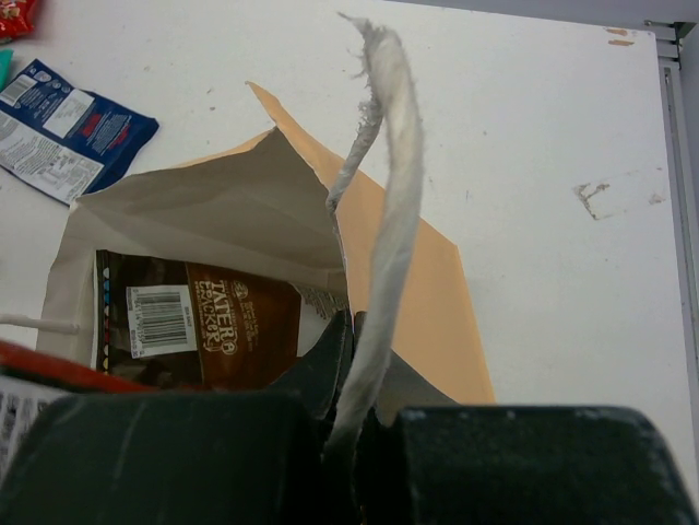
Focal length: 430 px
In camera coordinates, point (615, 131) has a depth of 50 centimetres.
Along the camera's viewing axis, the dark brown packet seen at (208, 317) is 25 centimetres out.
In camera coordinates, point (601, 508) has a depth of 3 centimetres.
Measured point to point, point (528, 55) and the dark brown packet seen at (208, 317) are 51 centimetres apart.
